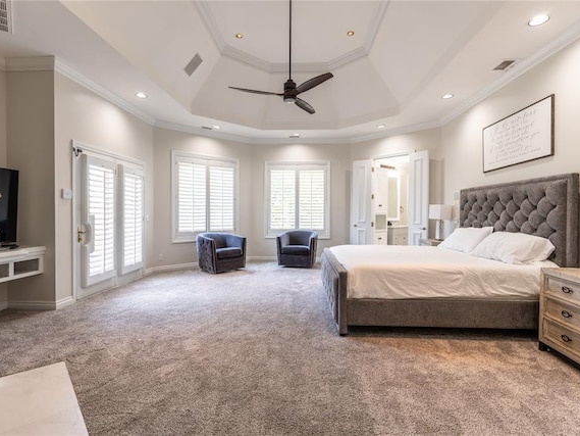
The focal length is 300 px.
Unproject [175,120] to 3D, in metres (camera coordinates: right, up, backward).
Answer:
(-2.24, 1.90, -5.81)

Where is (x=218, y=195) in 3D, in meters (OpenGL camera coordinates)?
(-1.62, 0.51, -6.74)

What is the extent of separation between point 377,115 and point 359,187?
5.40ft

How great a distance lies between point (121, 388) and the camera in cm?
197

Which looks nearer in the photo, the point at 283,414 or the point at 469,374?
the point at 283,414

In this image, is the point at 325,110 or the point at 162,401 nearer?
the point at 162,401

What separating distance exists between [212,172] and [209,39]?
287 centimetres

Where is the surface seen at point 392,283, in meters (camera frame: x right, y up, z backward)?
(0.99, -0.63, -2.87)

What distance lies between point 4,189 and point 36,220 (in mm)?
446

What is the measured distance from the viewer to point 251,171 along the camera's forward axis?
7221 mm

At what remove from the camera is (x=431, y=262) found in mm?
3029

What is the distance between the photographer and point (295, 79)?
212 inches

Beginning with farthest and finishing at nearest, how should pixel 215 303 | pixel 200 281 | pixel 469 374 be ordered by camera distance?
1. pixel 200 281
2. pixel 215 303
3. pixel 469 374

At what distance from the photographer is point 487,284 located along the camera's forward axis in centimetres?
281

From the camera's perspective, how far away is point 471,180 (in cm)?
468

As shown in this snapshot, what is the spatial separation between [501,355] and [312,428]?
1.86 m

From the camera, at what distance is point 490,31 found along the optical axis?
2.94 meters

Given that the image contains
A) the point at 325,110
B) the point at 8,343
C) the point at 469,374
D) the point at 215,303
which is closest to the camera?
the point at 469,374

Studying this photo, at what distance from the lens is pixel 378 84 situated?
515cm

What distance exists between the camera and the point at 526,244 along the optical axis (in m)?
3.06

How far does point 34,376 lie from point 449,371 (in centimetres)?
299

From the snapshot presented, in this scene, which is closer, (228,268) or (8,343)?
(8,343)

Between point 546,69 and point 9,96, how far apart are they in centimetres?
616
